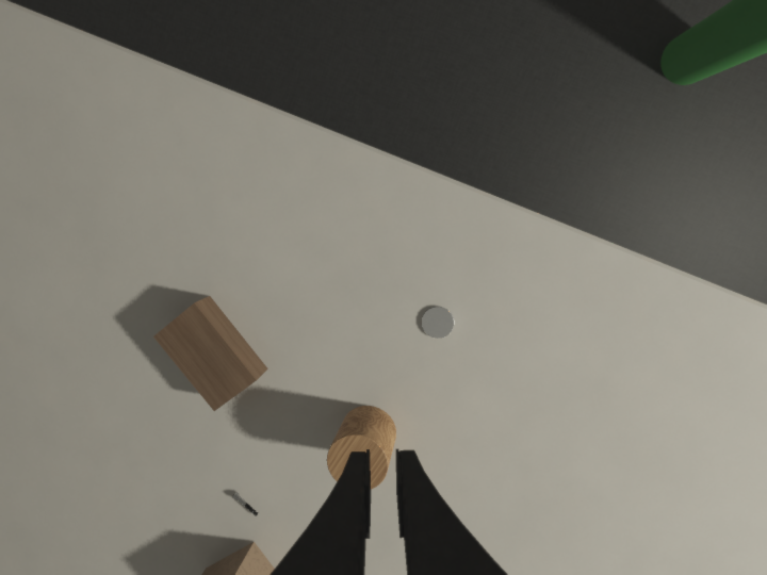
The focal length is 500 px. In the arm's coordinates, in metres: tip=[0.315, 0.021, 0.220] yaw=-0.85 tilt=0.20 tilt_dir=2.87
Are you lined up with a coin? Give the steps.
Coin: pixel (438, 322)
Where the gripper would land: (421, 331)
Gap right in the picture ≈ 0.010 m
Gap up in the picture ≈ 0.007 m
Picture right, in the arm's axes = (cos(yaw), sin(yaw)) = (cos(-0.85), sin(-0.85)) = (0.660, -0.751)
Picture up, in the arm's axes = (-sin(yaw), cos(yaw)) = (0.751, 0.660)
Move = gap right × picture right + gap up × picture up = 0.010 × (0.660, -0.751) + 0.007 × (0.751, 0.660) = (0.012, -0.003) m
Target = tip + move = (0.315, 0.021) + (0.012, -0.003) = (0.327, 0.018) m
Distance to move = √(0.012² + (-0.003)²) = 0.012 m
Lined up (within 0.02 m)? 0.012 < 0.02, so yes
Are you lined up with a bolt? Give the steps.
Bolt: pixel (244, 503)
Where the gripper would land: (421, 331)
Gap right in the picture ≈ -0.121 m
Gap up in the picture ≈ -0.123 m
Picture right, in the arm's axes = (cos(yaw), sin(yaw)) = (cos(-0.85), sin(-0.85)) = (0.660, -0.751)
Picture up, in the arm's axes = (-sin(yaw), cos(yaw)) = (0.751, 0.660)
Move = gap right × picture right + gap up × picture up = -0.121 × (0.660, -0.751) + (-0.123) × (0.751, 0.660) = (-0.172, 0.010) m
Target = tip + move = (0.315, 0.021) + (-0.172, 0.010) = (0.143, 0.031) m
Distance to move = √((-0.172)² + 0.010²) = 0.172 m
Lined up (within 0.02 m)? 0.172 ≥ 0.02, so no
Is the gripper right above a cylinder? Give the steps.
Cylinder: pixel (361, 437)
Where the gripper would land: (421, 331)
Gap right in the picture ≈ -0.031 m
Gap up in the picture ≈ -0.050 m
Picture right, in the arm's axes = (cos(yaw), sin(yaw)) = (cos(-0.85), sin(-0.85)) = (0.660, -0.751)
Picture up, in the arm's axes = (-sin(yaw), cos(yaw)) = (0.751, 0.660)
Move = gap right × picture right + gap up × picture up = -0.031 × (0.660, -0.751) + (-0.050) × (0.751, 0.660) = (-0.058, -0.010) m
Target = tip + move = (0.315, 0.021) + (-0.058, -0.010) = (0.257, 0.011) m
Distance to move = √((-0.058)² + (-0.010)²) = 0.059 m
Lined up (within 0.02 m)? 0.059 ≥ 0.02, so no
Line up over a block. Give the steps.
Block: pixel (211, 352)
Where the gripper would land: (421, 331)
Gap right in the picture ≈ -0.126 m
Gap up in the picture ≈ -0.010 m
Picture right, in the arm's axes = (cos(yaw), sin(yaw)) = (cos(-0.85), sin(-0.85)) = (0.660, -0.751)
Picture up, in the arm's axes = (-sin(yaw), cos(yaw)) = (0.751, 0.660)
Move = gap right × picture right + gap up × picture up = -0.126 × (0.660, -0.751) + (-0.010) × (0.751, 0.660) = (-0.091, 0.088) m
Target = tip + move = (0.315, 0.021) + (-0.091, 0.088) = (0.224, 0.109) m
Distance to move = √((-0.091)² + 0.088²) = 0.127 m
Lined up already (within 0.02 m)? 0.127 ≥ 0.02, so no
